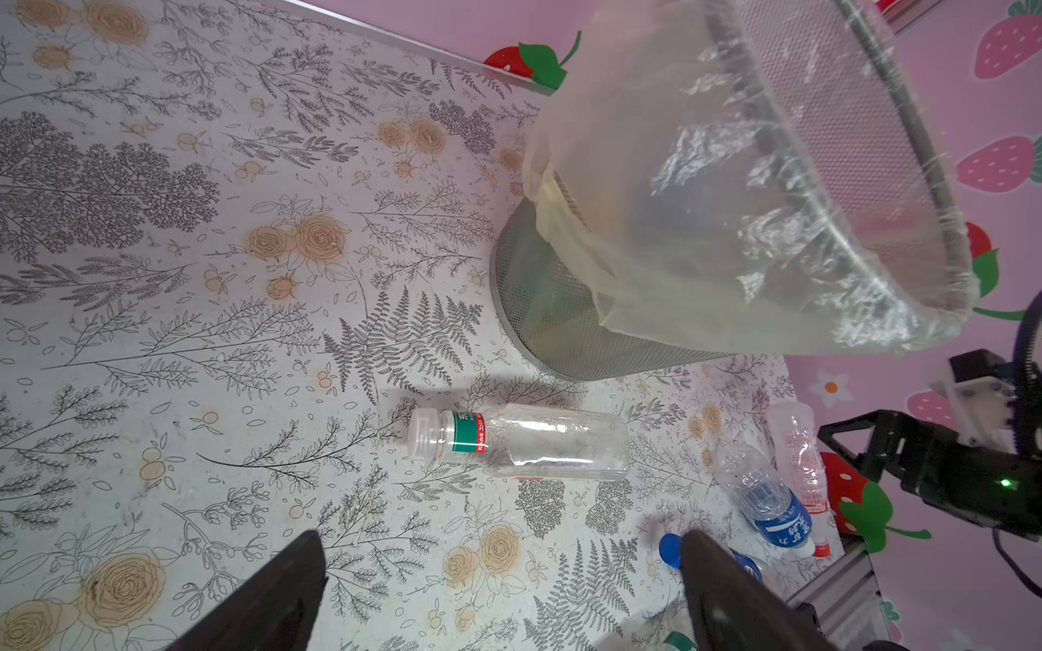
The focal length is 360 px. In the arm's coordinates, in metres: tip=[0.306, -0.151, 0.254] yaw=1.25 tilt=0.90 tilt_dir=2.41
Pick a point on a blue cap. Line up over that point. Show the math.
Blue cap: pixel (671, 541)
Where the gripper would land: (377, 498)
Error right in the image ≈ 0.298 m
Error up in the image ≈ -0.046 m
Image right, in the arm's axes = (cos(yaw), sin(yaw)) = (cos(1.25), sin(1.25)) = (0.315, 0.949)
Image up, in the arm's axes = (-sin(yaw), cos(yaw)) = (-0.949, 0.315)
Move = error right × image right + error up × image up = 0.298 × (0.315, 0.949) + (-0.046) × (-0.949, 0.315) = (0.138, 0.268) m
Target = tip + move = (0.306, -0.151) + (0.138, 0.268) = (0.444, 0.117) m
Length of the move = √(0.138² + 0.268²) = 0.301 m
Already lined up (within 0.02 m)? 0.301 ≥ 0.02, so no
